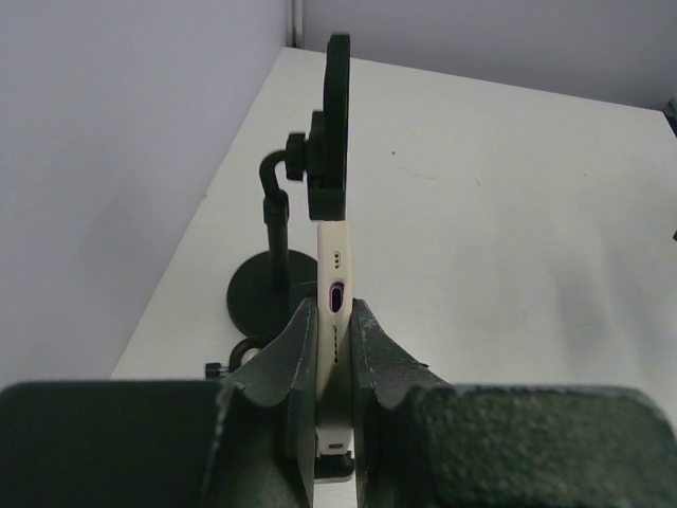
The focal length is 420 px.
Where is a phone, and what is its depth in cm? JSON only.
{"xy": [334, 243], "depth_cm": 14.0}
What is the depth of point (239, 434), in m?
0.043
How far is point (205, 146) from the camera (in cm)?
50.7
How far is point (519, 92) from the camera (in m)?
0.767
